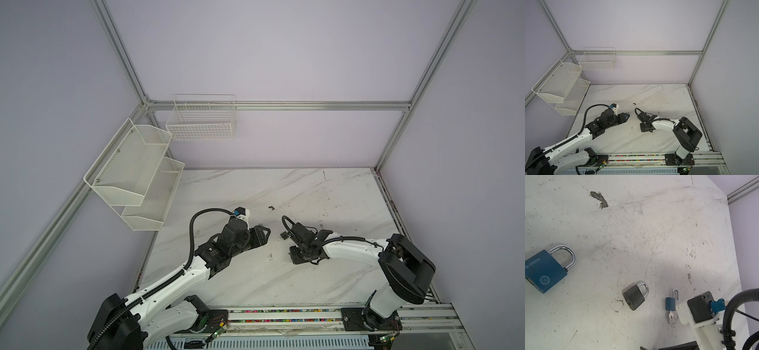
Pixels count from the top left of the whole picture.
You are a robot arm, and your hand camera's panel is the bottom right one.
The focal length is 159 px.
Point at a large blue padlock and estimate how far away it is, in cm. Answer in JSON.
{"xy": [545, 271], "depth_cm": 18.6}
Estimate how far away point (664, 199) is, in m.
0.39
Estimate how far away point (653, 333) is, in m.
0.30
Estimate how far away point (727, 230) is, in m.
0.64
